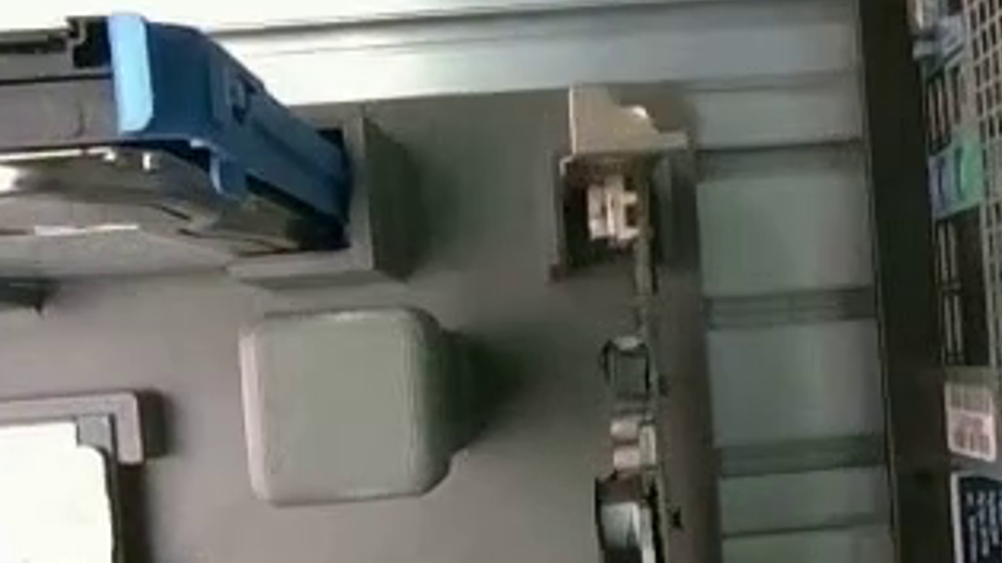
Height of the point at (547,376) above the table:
0 mm.
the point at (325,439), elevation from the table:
145 mm.
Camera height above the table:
331 mm.
